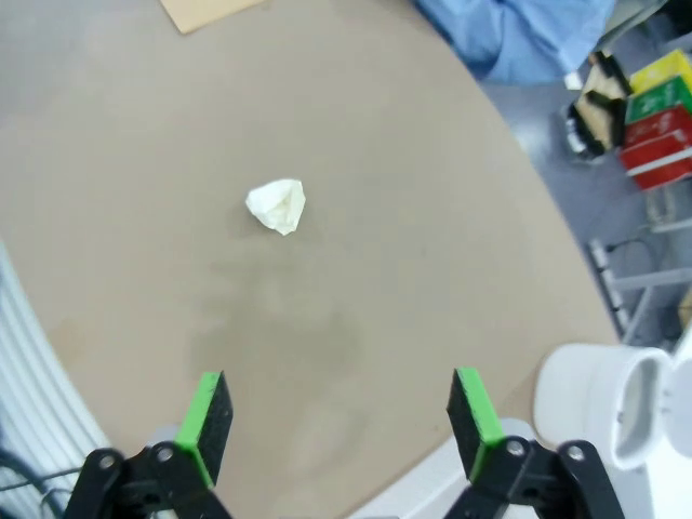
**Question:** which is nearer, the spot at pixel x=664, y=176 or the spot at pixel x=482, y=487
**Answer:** the spot at pixel x=482, y=487

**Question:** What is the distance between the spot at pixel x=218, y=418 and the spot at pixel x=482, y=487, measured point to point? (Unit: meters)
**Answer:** approximately 0.083 meters

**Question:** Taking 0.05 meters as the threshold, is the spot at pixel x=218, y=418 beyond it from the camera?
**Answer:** yes

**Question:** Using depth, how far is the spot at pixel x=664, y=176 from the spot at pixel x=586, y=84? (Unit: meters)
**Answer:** approximately 0.654 meters

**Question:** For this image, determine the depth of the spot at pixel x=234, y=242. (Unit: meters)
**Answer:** approximately 0.374 meters

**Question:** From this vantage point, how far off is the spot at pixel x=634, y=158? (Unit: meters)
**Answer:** approximately 1.621 meters

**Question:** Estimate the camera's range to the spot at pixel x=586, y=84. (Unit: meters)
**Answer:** approximately 1.693 meters

